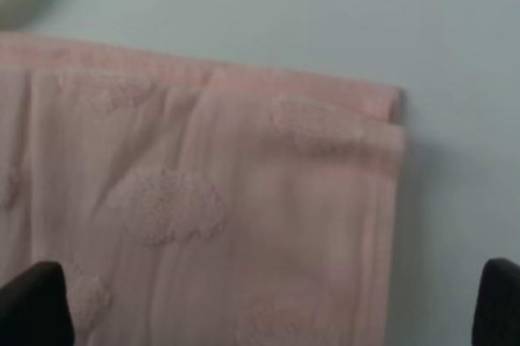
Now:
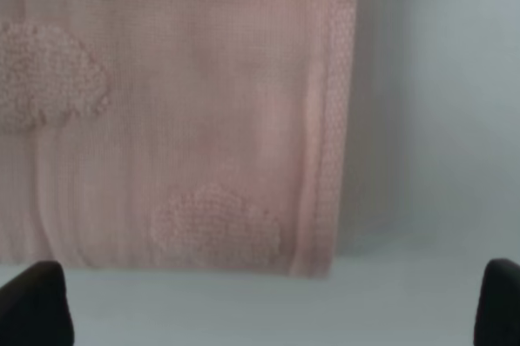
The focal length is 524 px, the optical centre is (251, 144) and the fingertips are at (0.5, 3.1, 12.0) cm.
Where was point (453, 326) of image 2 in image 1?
out of view
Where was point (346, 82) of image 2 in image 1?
[390, 230]
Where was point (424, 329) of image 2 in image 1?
out of view
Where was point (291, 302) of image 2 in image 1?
out of view
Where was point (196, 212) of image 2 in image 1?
[274, 319]
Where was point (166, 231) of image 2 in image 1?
[249, 334]
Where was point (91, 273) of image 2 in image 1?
out of view
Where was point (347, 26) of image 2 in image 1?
[392, 194]
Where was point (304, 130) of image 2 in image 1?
[361, 262]
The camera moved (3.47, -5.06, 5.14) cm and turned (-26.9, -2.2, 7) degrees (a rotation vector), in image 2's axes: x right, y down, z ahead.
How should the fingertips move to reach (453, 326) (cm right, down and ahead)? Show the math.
Match in image 1: out of view, so can't triangulate
Depth ≈ 17.0 cm
Right of the camera = (x - centre x) * depth / focal length = (453 - 251) * 17.0 / 524 = 6.6 cm
Down from the camera = (y - centre y) * depth / focal length = (326 - 144) * 17.0 / 524 = 5.9 cm
Offset = (right, down, depth) - fingertips = (6.6, 5.9, 17.0) - (0.5, 3.1, 12.0) = (6.1, 2.8, 5.0) cm
Between the fingers? no
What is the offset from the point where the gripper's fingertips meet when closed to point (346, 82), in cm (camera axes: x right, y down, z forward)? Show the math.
Match in image 1: (390, 230)
Lens distortion: small
Corrected for the turn = (390, 230) rotated by (26.9, 2.2, -7) degrees = (413, -42)
Disparity in y = -42 - 82 = -124 px
Pixels from centre = -42 - 144 = -186 px
Depth = (focal length * move down - pixels from centre * move ahead) / disparity = (524 * (-5.06) - (-186) * 5.14) / (-124) = (-2651.44 - (-956.04)) / (-124) = -1695.4 / (-124) = 13.7 cm
Right of the camera = (x - centre x) * depth / focal length = (346 - 251) * 13.7 / 524 = 2.5 cm
Down from the camera = (y - centre y) * depth / focal length = (82 - 144) * 13.7 / 524 = -1.6 cm
Offset = (right, down, depth) - fingertips = (2.5, -1.6, 13.7) - (0.5, 3.1, 12.0) = (2.0, -4.7, 1.7) cm
Between the fingers? no
